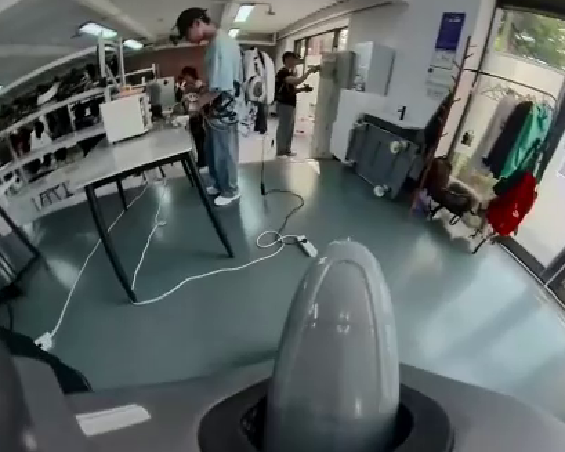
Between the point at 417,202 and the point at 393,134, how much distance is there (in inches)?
31.61

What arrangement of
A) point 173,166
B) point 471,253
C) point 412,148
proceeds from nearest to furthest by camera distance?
point 471,253
point 412,148
point 173,166

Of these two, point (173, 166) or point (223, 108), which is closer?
point (223, 108)

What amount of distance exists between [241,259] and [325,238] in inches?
25.21

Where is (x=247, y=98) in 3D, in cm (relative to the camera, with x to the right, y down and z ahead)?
(-28.7, -94.4, 150.7)

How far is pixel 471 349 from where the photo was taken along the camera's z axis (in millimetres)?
762

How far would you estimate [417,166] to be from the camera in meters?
1.91

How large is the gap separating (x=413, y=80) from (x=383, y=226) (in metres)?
1.93

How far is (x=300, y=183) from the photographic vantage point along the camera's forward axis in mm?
2355

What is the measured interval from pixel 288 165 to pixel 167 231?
1.71m

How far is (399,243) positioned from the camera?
152.3 cm

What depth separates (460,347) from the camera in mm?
786

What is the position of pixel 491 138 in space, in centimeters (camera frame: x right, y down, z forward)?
(160.4, -78.8, 112.2)

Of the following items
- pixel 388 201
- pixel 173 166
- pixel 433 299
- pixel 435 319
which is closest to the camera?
pixel 435 319

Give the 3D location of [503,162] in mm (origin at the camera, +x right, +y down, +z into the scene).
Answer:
(1641, -574, 1041)

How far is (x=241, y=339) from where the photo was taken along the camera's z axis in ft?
3.21

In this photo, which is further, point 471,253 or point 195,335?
point 471,253

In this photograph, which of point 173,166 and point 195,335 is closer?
point 195,335

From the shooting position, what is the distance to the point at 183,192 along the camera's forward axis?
221.8cm

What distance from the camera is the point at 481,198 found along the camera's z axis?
4.761 ft

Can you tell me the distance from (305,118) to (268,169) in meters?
2.95

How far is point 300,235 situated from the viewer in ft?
5.32

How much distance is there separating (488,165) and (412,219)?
2.871 ft
